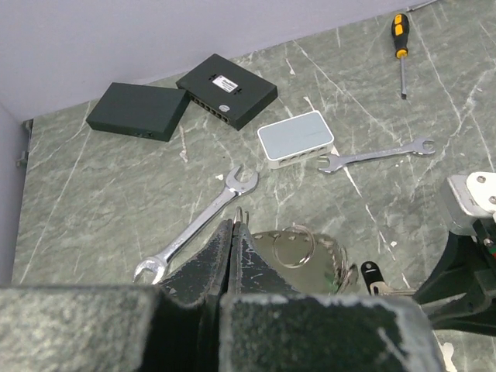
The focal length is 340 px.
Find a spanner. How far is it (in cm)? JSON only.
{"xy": [415, 147], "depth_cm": 48.7}
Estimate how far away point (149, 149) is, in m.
0.56
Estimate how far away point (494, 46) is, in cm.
57.7
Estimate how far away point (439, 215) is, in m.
0.43
